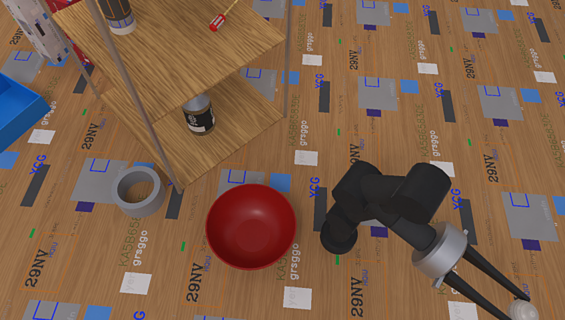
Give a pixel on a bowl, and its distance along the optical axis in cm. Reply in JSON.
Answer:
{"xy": [250, 227], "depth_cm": 82.0}

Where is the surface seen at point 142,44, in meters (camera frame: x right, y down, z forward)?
(-0.265, -0.219, 0.740)

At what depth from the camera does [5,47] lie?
107.9cm

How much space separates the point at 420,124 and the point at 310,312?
52.9 cm

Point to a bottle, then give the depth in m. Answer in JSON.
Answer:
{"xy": [200, 115], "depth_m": 0.867}

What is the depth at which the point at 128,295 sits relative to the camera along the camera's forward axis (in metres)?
0.750

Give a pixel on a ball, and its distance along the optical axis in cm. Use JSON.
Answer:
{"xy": [522, 311], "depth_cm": 55.6}

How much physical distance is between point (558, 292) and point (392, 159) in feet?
1.360

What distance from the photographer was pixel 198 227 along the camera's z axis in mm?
822

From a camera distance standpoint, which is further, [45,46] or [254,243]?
[45,46]

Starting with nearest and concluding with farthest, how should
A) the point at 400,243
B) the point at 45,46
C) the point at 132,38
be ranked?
the point at 132,38 → the point at 400,243 → the point at 45,46

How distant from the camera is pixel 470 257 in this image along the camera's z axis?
0.583m

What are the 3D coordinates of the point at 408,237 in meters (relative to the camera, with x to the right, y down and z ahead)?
(0.185, 0.113, 0.573)

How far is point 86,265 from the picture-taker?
0.778m

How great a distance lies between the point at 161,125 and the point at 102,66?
256mm

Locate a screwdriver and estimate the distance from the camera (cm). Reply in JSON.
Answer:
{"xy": [220, 19], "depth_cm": 75.6}

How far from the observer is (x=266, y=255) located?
783mm

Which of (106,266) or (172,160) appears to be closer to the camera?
(106,266)

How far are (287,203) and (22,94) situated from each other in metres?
0.748

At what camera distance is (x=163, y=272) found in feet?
2.536

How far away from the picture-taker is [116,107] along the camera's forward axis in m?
0.974
